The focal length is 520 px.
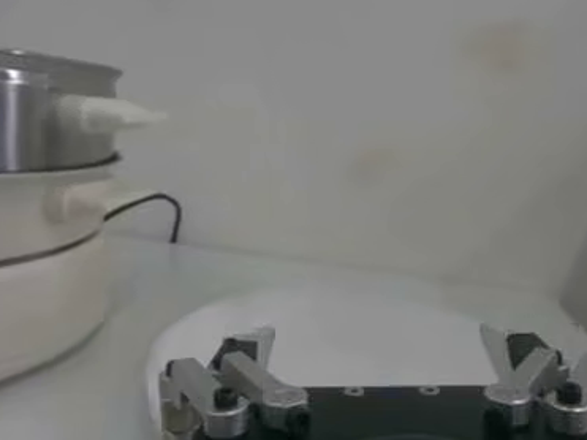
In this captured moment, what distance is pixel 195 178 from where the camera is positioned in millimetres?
729

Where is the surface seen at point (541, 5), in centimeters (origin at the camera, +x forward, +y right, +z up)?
(62.2, 31.4, 27.1)

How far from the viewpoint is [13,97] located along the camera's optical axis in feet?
1.100

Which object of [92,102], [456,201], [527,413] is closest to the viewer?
[527,413]

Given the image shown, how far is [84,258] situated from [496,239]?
0.508 metres

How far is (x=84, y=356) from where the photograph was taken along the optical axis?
0.424 m

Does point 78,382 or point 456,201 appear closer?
point 78,382

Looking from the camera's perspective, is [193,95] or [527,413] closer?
[527,413]

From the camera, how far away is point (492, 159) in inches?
26.16

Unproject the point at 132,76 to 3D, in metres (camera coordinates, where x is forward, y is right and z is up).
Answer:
(0.728, -0.214, 0.192)

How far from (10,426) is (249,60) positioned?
0.505 meters

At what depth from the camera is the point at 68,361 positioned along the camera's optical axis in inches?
16.29

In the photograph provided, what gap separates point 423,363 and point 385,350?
36 millimetres

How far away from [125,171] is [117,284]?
214mm

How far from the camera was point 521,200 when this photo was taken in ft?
2.192

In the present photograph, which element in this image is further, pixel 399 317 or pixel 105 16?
pixel 105 16

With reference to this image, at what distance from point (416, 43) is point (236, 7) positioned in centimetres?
23.8

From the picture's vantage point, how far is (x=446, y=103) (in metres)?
0.661

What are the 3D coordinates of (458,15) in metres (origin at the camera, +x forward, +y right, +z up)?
(0.639, 0.209, 0.260)

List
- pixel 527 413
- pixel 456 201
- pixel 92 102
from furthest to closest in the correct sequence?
pixel 456 201 → pixel 92 102 → pixel 527 413

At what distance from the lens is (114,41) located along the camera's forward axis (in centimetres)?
72.2

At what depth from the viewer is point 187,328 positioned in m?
0.423

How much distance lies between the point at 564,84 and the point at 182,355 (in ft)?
1.846
